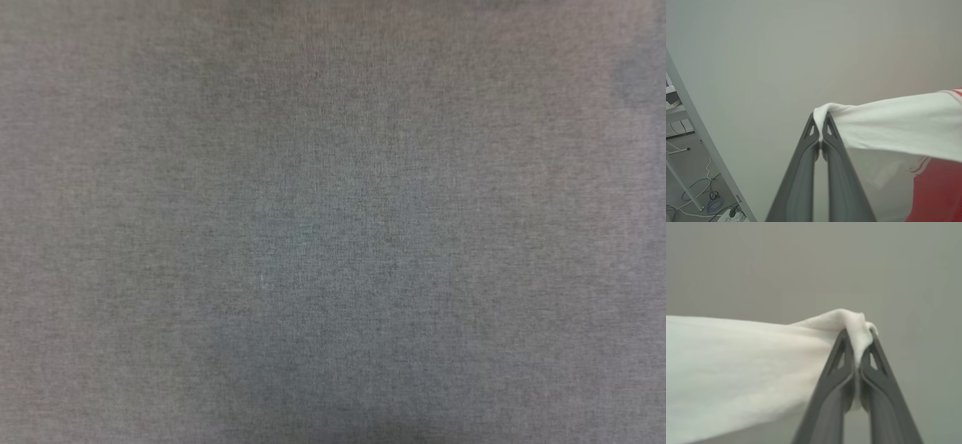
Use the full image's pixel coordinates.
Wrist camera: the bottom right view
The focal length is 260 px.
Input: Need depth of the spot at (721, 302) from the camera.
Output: I'd say 354mm.
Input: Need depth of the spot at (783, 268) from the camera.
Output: I'd say 324mm.
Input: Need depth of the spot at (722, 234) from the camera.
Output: I'd say 318mm.
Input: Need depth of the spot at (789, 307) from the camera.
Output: I'd say 342mm.
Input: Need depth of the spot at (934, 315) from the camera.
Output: I'd say 313mm.
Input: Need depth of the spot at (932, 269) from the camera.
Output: I'd say 291mm.
